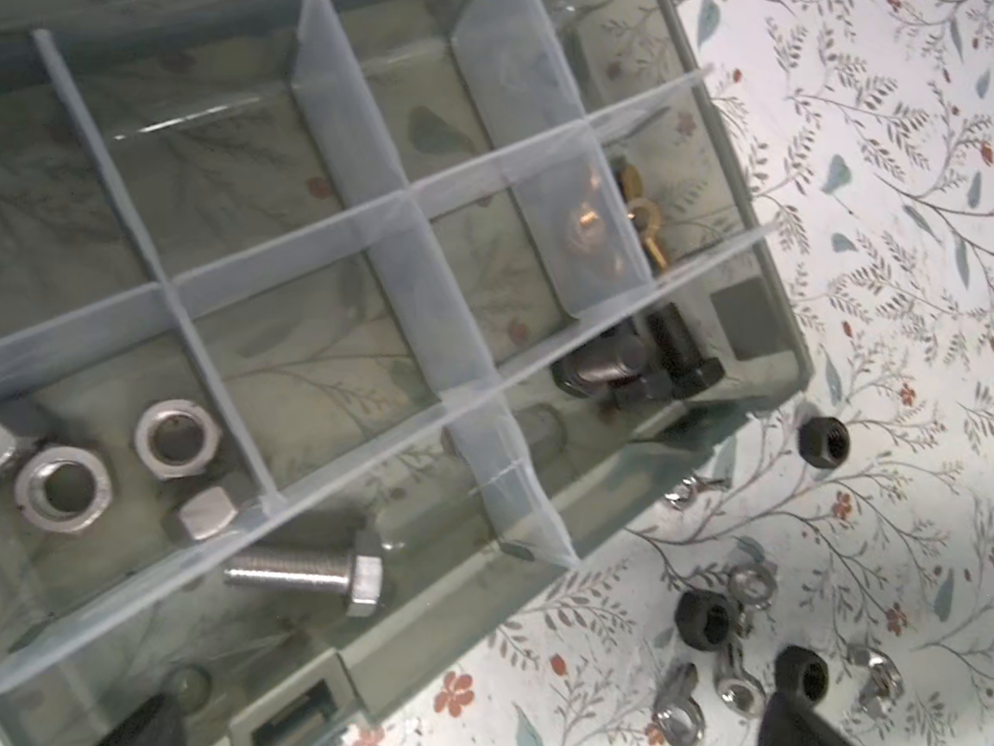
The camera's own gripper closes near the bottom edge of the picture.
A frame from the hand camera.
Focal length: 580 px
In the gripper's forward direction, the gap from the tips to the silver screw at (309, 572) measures 83 millimeters.
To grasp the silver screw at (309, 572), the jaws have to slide left.
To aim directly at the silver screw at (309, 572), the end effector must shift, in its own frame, down.
